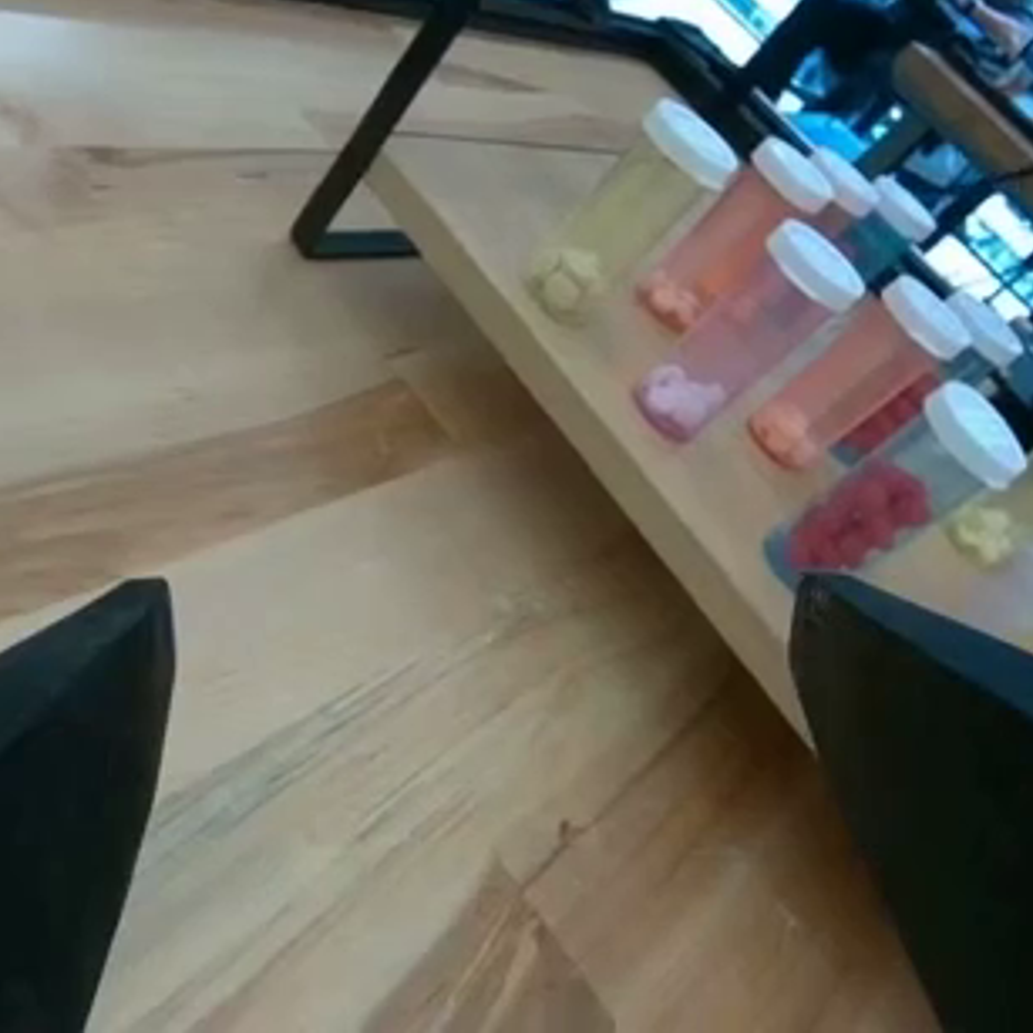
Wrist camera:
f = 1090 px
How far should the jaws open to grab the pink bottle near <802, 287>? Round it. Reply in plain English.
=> Looks like 2 centimeters.
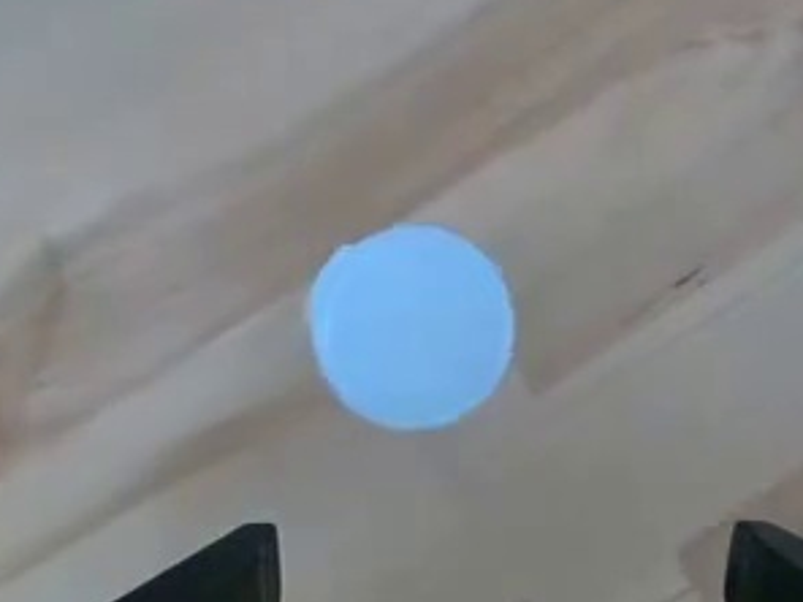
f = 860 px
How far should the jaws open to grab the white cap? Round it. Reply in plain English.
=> Looks like 3 centimeters.
